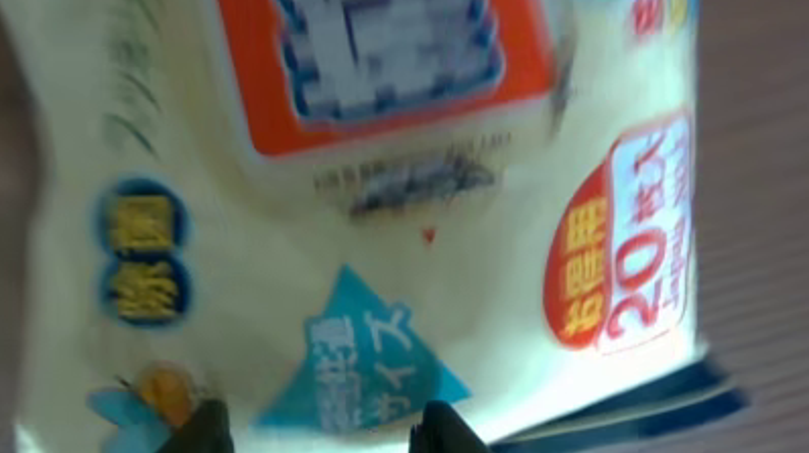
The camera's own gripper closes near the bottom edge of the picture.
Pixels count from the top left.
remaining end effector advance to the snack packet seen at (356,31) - 1.8 centimetres.
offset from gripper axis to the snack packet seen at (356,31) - Right: 0.6 centimetres, up: 5.4 centimetres.
